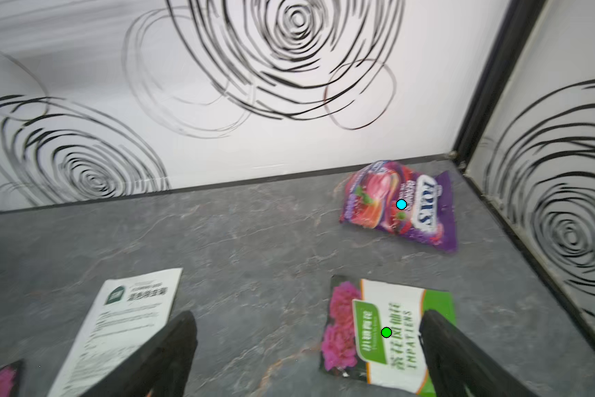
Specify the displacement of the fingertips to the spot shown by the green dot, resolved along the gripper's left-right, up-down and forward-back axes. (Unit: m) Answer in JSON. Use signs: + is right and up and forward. {"right_m": 0.086, "up_m": -0.167, "forward_m": 0.107}
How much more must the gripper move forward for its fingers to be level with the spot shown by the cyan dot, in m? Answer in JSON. {"answer_m": 0.244}
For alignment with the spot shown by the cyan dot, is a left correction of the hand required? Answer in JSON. {"answer": false}
